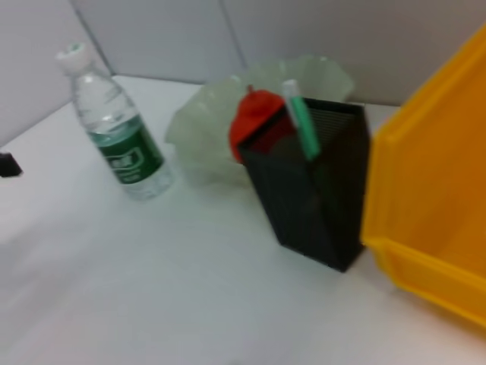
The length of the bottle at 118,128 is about 183 mm.
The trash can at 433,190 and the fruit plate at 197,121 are 321 mm apart.
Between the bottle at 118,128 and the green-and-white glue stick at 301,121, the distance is 218 mm.
